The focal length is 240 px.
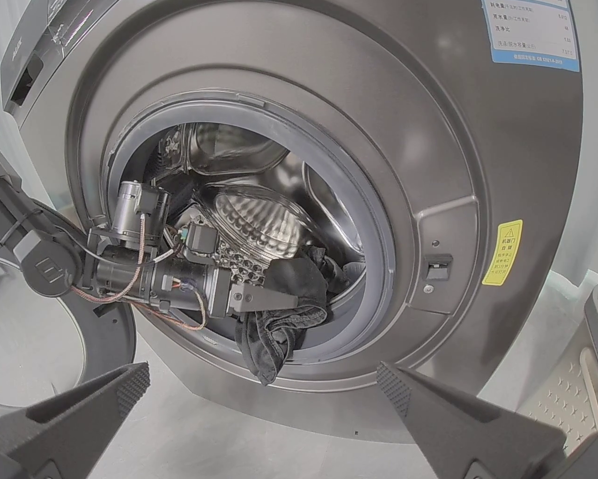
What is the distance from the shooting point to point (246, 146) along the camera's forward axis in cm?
45.4

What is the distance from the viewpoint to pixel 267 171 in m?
0.471

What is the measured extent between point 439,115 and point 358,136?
50mm

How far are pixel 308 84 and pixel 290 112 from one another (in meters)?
0.021

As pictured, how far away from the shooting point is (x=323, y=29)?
0.110m

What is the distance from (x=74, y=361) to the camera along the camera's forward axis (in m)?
0.254

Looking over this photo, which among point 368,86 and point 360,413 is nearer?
point 368,86

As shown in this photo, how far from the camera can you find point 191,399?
1.729 feet

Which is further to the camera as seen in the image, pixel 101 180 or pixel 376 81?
pixel 101 180

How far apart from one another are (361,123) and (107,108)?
0.219 metres

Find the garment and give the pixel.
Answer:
(302,282)

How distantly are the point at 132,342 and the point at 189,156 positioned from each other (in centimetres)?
40.4

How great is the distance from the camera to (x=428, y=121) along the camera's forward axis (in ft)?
0.412

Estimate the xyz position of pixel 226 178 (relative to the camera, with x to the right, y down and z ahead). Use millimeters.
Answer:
(-154, -134, 499)

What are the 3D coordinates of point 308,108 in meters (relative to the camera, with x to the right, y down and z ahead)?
(0.008, -0.081, 0.140)

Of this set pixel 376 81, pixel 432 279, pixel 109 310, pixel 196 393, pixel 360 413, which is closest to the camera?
pixel 376 81

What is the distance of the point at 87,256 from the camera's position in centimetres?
17.4

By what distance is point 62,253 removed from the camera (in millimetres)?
151
